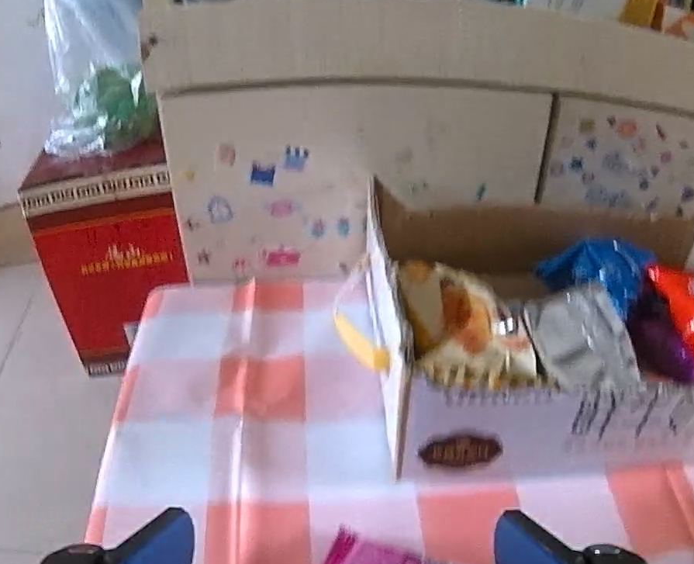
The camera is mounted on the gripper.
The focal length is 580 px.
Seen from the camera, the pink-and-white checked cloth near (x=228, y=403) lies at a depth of 0.330 metres.
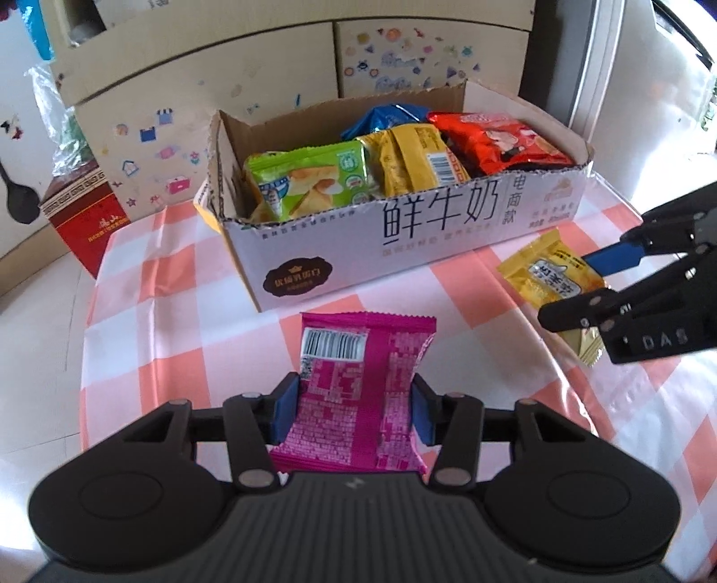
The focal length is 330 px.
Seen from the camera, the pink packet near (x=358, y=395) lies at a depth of 0.140 metres.
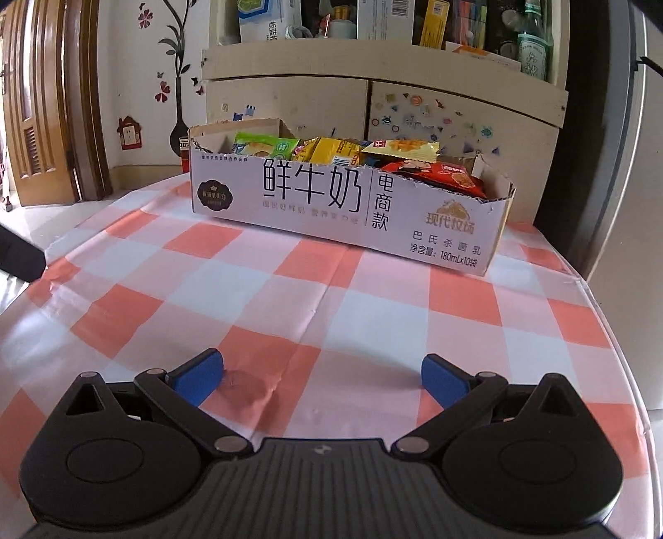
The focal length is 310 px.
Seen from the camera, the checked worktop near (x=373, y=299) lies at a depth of 0.200 metres.
